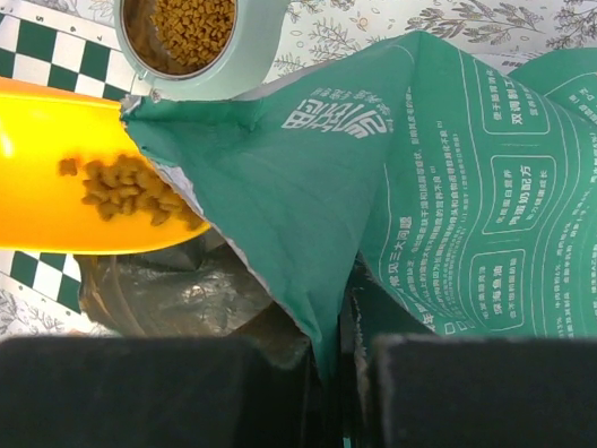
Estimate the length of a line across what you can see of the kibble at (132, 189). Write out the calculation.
Actual size ≈ 2.0 cm
Opposite edges: (130, 215), (136, 159)
Size in pixels = sqrt((136 - 130)^2 + (215 - 159)^2) = 56 px
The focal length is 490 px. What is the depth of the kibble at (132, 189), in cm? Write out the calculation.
Distance from the camera = focal length * actual size / size in pixels = 490 * 2.0 / 56 = 17.5 cm
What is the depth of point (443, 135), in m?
0.16
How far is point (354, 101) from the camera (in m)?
0.14
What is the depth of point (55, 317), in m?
0.57
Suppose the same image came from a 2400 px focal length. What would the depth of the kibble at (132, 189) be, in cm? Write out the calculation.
Distance from the camera = focal length * actual size / size in pixels = 2400 * 2.0 / 56 = 85.7 cm
